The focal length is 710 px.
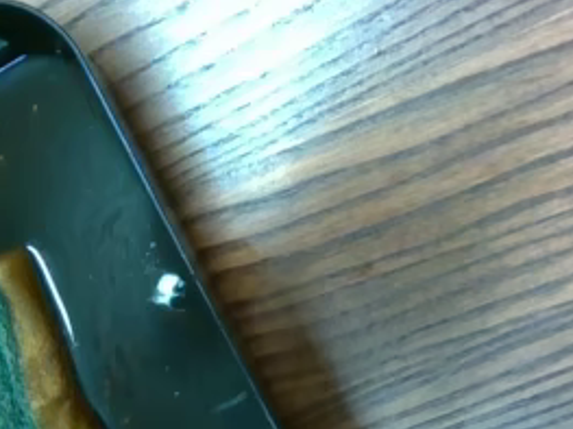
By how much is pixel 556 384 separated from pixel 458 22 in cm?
10.2

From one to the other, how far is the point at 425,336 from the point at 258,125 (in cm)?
7.6

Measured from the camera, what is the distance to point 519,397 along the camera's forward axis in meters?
0.21

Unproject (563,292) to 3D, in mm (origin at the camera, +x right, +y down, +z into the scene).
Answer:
(74, 22, 203)

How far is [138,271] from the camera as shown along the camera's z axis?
20.5 centimetres

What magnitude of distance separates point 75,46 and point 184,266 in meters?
0.07

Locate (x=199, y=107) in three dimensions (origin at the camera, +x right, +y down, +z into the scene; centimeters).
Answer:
(-2.5, -3.0, 20.0)

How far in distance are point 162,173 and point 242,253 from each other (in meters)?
0.03

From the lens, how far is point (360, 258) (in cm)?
20.4

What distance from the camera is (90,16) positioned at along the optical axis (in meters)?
0.20

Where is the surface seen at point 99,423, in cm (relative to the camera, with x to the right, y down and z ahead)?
(-5.8, 6.5, 20.9)

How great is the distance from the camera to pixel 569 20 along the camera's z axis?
0.19m

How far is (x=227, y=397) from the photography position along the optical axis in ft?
0.69

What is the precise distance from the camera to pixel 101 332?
0.21 meters

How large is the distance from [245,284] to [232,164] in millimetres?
35

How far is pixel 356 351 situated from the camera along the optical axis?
0.21 m

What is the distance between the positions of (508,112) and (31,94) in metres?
0.13

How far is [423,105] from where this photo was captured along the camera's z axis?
0.20m
